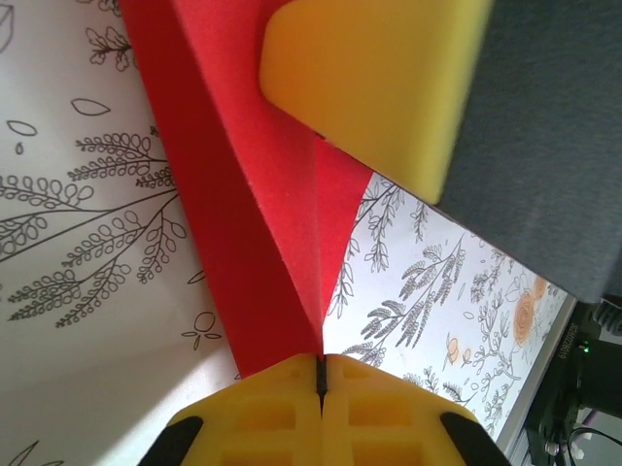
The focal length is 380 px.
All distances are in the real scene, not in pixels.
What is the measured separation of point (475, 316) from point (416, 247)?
3.13 inches

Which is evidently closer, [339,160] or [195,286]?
[195,286]

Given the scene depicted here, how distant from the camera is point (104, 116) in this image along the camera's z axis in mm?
82

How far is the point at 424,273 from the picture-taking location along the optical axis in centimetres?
17.5

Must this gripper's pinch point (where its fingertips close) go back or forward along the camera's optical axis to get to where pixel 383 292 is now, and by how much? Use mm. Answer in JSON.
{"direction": "forward", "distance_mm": 61}

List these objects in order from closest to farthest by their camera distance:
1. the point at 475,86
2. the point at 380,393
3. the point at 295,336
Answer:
the point at 475,86 < the point at 380,393 < the point at 295,336

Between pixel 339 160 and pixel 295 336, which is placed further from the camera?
pixel 339 160

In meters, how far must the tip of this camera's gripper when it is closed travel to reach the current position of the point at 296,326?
0.013

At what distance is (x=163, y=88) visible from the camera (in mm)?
77

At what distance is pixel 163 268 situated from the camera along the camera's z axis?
9.3 cm

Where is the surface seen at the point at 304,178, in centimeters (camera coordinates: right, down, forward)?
(-0.2, -1.3, 9.0)

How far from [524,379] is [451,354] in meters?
0.130

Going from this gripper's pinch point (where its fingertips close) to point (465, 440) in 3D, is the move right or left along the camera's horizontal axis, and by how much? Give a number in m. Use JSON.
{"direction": "right", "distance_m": 0.021}

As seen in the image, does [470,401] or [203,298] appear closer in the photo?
[203,298]

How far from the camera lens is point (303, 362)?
0.275ft

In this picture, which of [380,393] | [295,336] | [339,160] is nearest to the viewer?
[380,393]

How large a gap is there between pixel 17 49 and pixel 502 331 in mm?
271

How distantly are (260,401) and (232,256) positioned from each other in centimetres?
3.4

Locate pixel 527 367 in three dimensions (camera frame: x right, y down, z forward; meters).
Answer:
(0.163, 0.102, 0.287)

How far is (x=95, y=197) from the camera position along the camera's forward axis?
0.268 feet

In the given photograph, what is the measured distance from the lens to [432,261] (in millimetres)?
180

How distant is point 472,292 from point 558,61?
0.181 m

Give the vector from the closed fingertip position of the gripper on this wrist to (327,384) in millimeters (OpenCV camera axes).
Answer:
(1, -5, -20)

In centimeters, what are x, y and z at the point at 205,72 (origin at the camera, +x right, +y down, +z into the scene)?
(-2.0, -3.0, 7.0)

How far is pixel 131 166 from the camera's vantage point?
0.086 meters

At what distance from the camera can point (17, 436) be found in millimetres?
75

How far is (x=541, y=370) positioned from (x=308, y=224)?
1.036ft
